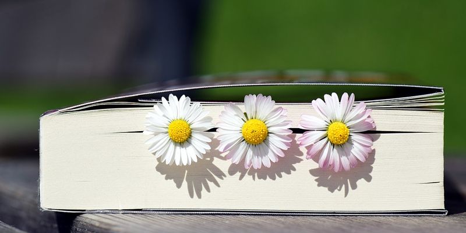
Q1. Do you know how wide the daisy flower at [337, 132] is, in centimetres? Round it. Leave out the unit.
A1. 2

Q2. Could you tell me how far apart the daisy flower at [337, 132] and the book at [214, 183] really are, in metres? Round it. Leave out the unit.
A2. 0.04

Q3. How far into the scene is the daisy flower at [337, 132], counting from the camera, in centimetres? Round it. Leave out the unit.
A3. 23

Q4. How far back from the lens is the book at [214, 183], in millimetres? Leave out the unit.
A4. 235

